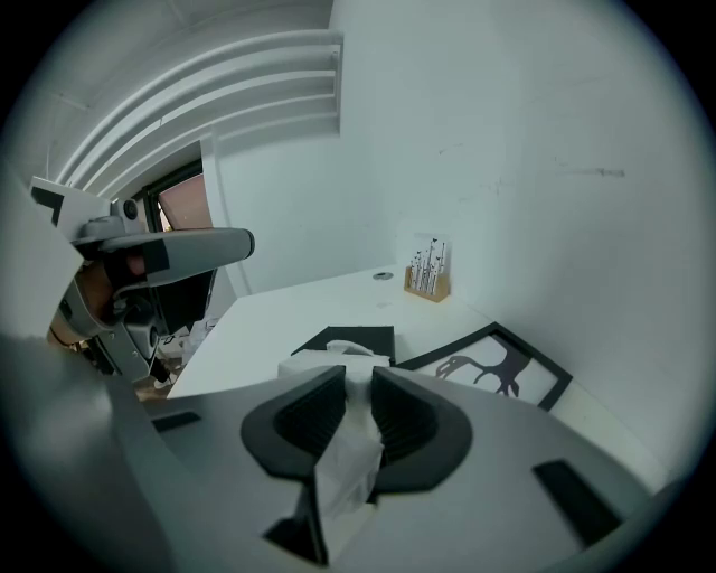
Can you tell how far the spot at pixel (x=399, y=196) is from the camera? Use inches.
19.1 inches
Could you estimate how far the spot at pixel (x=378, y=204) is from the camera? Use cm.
65.8 centimetres
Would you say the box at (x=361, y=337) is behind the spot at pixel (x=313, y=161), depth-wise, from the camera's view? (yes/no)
No
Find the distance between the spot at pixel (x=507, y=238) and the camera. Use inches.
8.1 inches
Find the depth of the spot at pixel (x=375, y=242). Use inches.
31.7 inches
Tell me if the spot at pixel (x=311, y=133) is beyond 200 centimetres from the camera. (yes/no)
No
